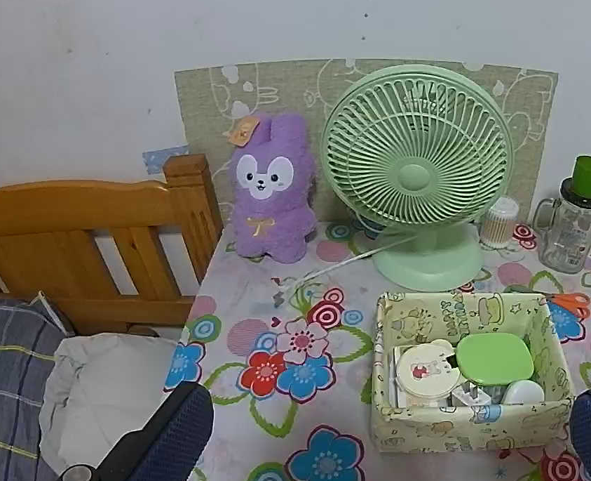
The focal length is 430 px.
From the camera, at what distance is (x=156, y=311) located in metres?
0.922

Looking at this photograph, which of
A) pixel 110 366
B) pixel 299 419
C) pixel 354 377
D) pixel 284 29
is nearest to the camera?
pixel 299 419

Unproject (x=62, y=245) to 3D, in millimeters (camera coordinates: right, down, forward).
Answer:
(-514, 4, 841)

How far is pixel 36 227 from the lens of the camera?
32.12 inches

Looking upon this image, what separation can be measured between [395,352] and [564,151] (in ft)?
1.484

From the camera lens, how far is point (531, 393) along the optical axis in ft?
1.251

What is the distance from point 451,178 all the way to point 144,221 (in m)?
0.560

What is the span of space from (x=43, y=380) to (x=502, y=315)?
868mm

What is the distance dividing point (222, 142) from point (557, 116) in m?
0.547

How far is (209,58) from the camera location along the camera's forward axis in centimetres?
61.2

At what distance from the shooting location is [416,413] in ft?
1.138

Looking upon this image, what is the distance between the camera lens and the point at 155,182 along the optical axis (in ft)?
2.379

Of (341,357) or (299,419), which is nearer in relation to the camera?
(299,419)

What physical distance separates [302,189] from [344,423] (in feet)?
1.122

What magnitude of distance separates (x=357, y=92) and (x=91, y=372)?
0.568 metres

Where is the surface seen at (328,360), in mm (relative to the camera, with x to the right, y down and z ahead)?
(39, 150, 525)

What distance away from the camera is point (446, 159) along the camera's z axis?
0.420 meters

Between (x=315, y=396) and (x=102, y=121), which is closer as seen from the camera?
(x=315, y=396)

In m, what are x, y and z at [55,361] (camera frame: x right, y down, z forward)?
(-0.487, 0.224, 0.737)

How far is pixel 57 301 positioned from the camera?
37.63 inches

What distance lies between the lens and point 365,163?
0.451 meters

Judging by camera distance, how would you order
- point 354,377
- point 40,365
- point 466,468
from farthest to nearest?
point 40,365, point 354,377, point 466,468

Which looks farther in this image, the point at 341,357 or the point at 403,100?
the point at 341,357
